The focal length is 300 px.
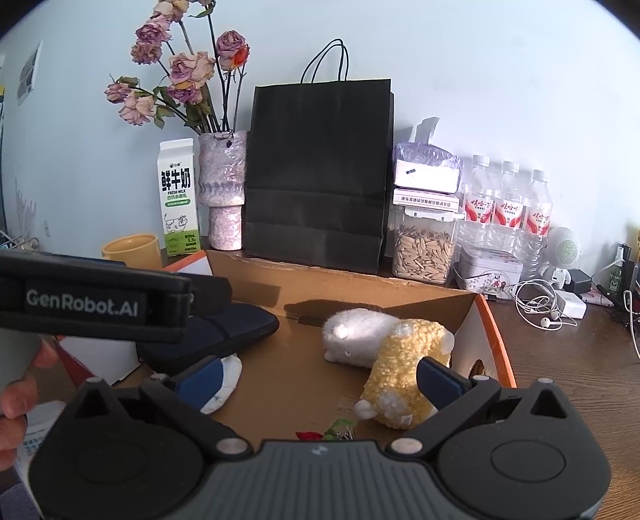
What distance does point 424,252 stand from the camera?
0.45 metres

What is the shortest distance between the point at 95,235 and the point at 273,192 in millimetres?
839

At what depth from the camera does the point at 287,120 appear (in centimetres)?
44.8

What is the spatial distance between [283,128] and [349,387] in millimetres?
424

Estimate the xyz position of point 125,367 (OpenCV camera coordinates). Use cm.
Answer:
(-18.6, 7.5, 23.2)

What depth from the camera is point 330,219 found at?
48.6cm

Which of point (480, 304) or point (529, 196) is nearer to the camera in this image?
point (480, 304)

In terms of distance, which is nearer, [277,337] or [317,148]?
[277,337]

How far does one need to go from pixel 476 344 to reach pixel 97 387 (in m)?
0.26

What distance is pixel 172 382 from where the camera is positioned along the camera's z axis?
0.09 metres

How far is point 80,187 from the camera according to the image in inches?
31.46

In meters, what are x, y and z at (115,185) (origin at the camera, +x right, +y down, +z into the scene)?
(-0.657, -0.327, 0.740)

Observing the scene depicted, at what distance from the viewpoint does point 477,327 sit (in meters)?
0.24

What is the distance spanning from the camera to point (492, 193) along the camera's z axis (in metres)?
0.45

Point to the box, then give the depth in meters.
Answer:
[496, 344], 0.189 meters

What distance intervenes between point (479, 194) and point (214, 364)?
0.51 meters

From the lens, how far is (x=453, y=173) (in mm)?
382

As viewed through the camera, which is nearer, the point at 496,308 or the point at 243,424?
the point at 243,424

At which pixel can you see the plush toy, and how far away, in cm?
(384, 352), 21.9 cm

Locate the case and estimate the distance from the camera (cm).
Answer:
[228, 328], 26.2 cm
